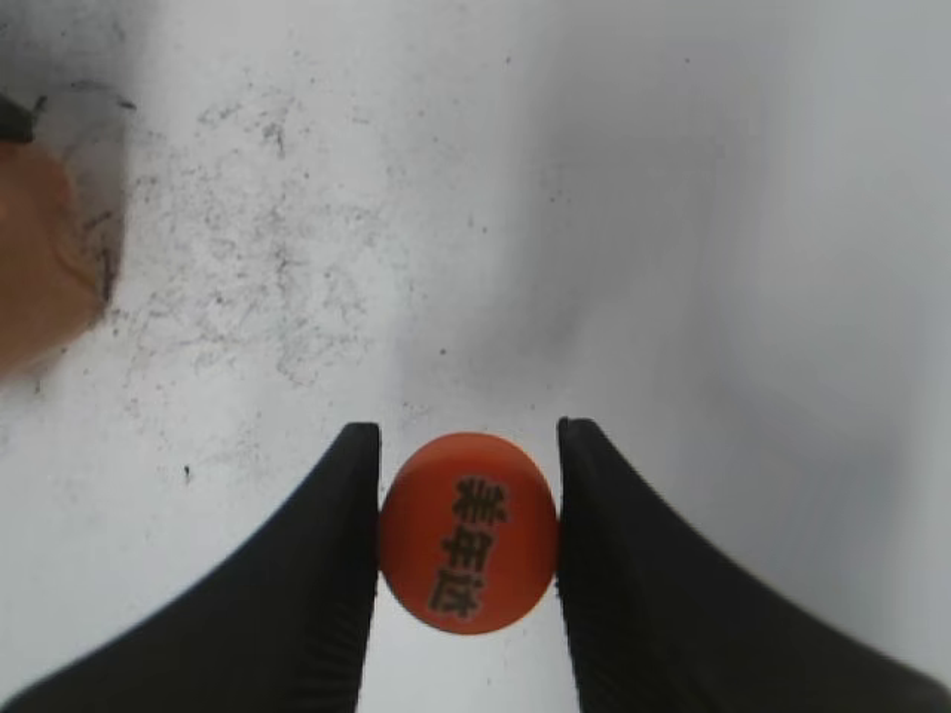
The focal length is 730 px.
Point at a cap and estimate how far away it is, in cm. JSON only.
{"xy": [467, 531], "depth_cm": 10.4}
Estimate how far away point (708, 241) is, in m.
0.155
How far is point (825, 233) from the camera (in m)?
0.153
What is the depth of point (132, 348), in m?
0.168
